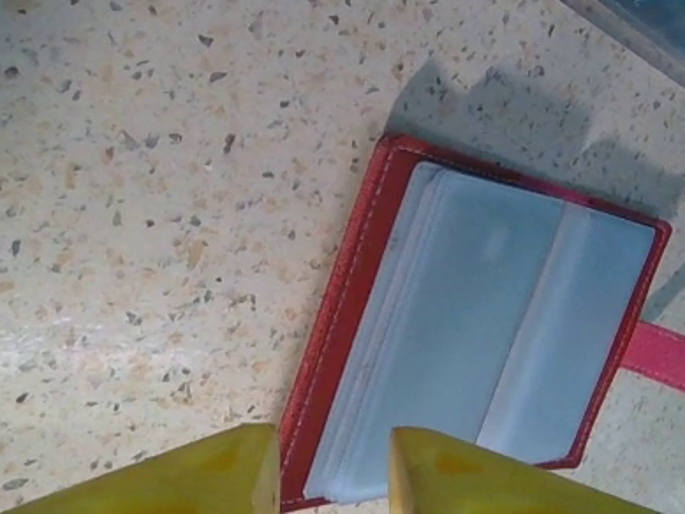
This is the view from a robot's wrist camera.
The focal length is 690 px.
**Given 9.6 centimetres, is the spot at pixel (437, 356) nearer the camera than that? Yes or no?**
no

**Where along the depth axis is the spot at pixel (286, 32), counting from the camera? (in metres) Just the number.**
0.140

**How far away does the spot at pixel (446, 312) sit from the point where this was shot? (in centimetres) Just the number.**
19.3

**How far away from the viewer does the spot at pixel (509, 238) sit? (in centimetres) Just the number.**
19.6

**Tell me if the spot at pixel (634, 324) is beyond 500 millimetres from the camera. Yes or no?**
no

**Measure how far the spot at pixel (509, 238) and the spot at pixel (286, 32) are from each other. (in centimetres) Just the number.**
9.1

